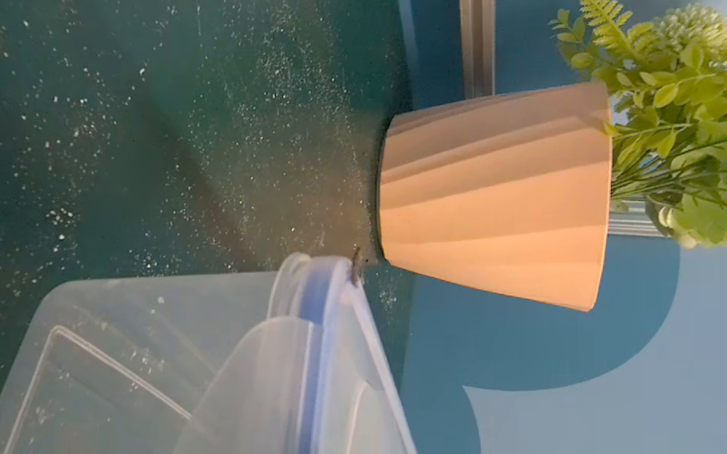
1. How far away does the surface at (x=562, y=341) sit from the point where this was shot in centimeters? Number only.
78.0
2. How far away from the viewer does the surface at (x=153, y=108) sit in centimeters? Number only.
17.3
3. How far from the camera would you say the surface at (x=427, y=358) is in centimeters? Number only.
78.8
4. Let me know the depth of the surface at (x=515, y=277). (Unit: centimeters) Number only.
51.5
5. How far off is the surface at (x=712, y=377) from the surface at (x=427, y=358) in centimeters? Number only.
30.1
